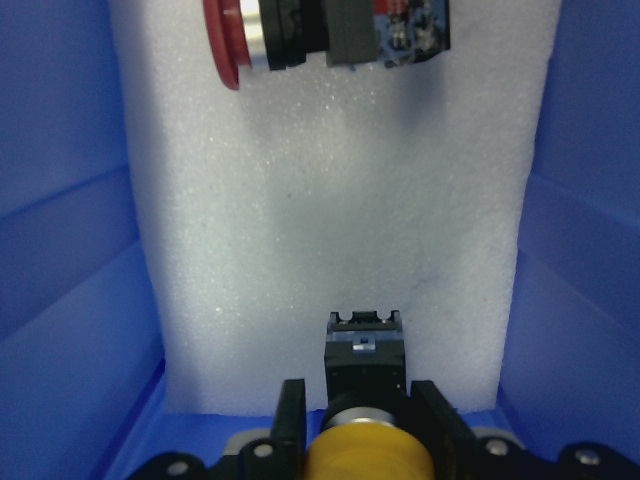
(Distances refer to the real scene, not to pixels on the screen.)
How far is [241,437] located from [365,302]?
91 millimetres

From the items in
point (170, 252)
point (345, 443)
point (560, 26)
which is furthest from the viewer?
point (170, 252)

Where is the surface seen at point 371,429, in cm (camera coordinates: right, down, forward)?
(1.4, 5.3, 13.0)

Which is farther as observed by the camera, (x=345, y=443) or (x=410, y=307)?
(x=410, y=307)

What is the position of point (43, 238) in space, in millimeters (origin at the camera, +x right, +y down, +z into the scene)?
(-86, -1, 142)

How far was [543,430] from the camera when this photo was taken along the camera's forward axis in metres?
0.187

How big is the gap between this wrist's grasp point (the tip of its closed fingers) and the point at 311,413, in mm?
70

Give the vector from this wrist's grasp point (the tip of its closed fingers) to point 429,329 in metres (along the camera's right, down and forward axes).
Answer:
(0.037, -0.017, 0.053)

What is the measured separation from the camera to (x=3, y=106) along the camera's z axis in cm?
12.5

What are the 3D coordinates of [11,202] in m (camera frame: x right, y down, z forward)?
(-0.086, -0.011, 0.128)

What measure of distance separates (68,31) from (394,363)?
0.156 meters

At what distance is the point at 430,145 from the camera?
0.616 ft

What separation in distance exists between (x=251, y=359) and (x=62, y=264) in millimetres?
96

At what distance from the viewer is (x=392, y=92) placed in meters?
0.182

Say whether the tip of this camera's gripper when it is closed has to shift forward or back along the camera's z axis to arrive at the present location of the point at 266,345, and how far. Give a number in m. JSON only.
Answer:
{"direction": "forward", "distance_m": 0.055}

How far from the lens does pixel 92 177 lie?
16.8cm

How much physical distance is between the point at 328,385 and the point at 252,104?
11.1cm

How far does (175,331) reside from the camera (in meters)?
0.212

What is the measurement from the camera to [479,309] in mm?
210

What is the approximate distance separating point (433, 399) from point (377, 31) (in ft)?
0.388

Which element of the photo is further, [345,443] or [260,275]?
[260,275]

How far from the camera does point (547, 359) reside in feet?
0.594

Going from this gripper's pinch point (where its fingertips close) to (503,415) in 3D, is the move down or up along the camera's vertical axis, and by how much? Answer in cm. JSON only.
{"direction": "down", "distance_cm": 2.5}

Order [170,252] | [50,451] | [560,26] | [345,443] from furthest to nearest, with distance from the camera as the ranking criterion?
[170,252]
[560,26]
[50,451]
[345,443]

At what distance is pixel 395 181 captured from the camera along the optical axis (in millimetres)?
192

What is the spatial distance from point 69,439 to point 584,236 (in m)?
0.188

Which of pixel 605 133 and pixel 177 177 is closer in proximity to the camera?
pixel 605 133
